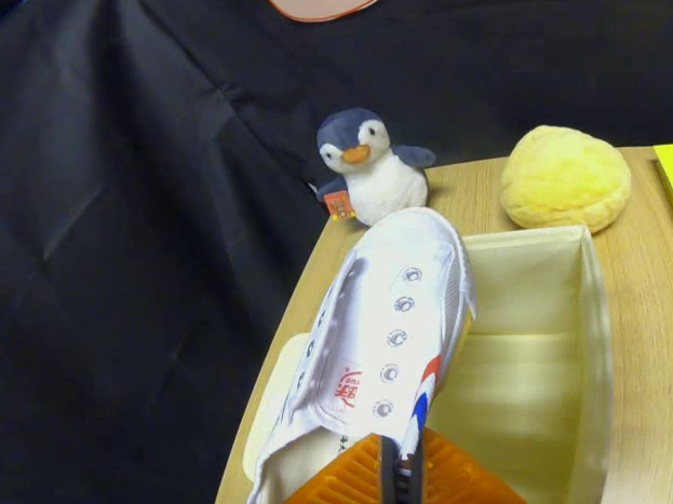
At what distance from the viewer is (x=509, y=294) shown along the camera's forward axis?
270 millimetres

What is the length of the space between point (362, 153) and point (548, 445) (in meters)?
0.447

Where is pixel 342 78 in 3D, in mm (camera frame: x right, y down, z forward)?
(-4, -440, 698)

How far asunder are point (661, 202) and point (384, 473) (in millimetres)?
521

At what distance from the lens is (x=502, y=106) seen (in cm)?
58.0

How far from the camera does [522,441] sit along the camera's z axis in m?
0.242

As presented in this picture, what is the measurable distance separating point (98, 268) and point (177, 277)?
220 mm

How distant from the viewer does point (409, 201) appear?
51.5 centimetres

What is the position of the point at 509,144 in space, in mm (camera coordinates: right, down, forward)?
(341, -265, 636)

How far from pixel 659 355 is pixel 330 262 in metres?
0.496

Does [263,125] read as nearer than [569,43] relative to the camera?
No

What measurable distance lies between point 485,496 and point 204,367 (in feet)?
2.849

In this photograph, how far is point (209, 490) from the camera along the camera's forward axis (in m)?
0.650

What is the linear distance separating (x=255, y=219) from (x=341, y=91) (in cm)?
45.6

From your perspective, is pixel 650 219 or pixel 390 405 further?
pixel 650 219

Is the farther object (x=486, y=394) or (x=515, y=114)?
(x=515, y=114)

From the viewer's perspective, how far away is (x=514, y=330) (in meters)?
0.317

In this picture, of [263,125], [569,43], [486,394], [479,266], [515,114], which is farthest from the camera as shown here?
[263,125]

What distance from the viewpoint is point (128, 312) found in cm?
68.2

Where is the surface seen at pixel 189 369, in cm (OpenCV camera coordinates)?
(-37.1, 31.3, 77.2)

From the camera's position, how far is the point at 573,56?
0.421 meters

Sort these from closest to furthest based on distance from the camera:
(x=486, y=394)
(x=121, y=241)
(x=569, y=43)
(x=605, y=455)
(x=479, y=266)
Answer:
(x=605, y=455) < (x=479, y=266) < (x=486, y=394) < (x=569, y=43) < (x=121, y=241)

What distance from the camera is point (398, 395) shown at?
0.133 metres
